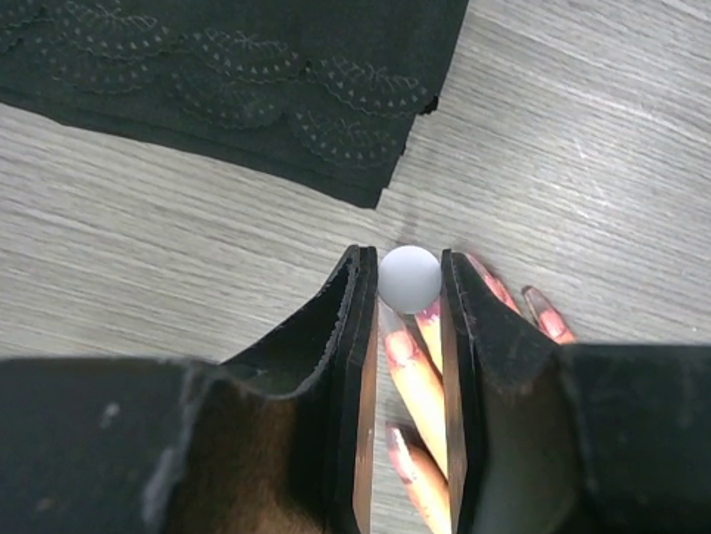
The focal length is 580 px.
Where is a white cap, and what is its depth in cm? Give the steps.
Pixel: (409, 270)
Opposite edges: (409, 245), (409, 313)
Apparent span = 313 - 245 = 68 px
Physical span ~ 1.8 cm
Distance from the camera = focal length * physical span / apparent span = 580 * 1.8 / 68 = 15.4 cm
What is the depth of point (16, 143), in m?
0.184
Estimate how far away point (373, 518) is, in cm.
25.2
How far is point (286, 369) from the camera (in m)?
0.074
